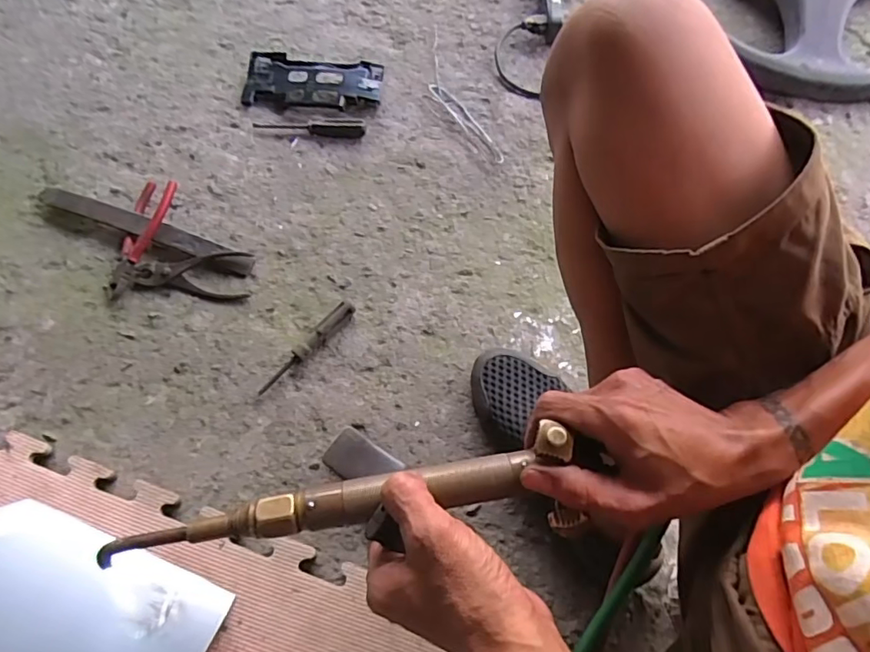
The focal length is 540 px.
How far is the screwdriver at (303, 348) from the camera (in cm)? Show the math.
Edge pixels: (257, 394), (353, 305)
Physical span parallel to the image plane ≈ 15.7 cm
Span in the image = √((353 − 257)² + (394 − 305)²) = 131 px
Distance from the camera = focal length × physical span ÷ span in the image = 540 × 15.7 ÷ 131 = 64.7 cm
